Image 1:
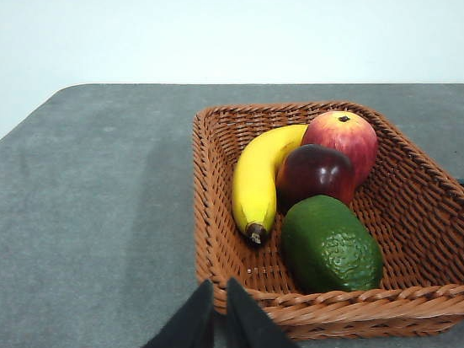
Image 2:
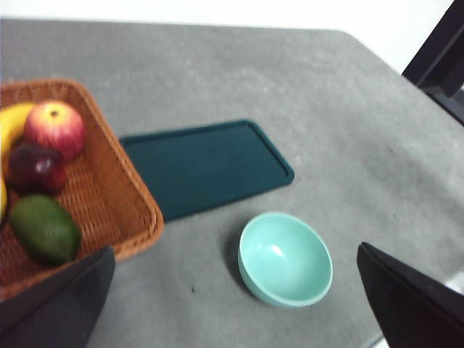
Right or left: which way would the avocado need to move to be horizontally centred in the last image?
right
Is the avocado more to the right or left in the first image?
right
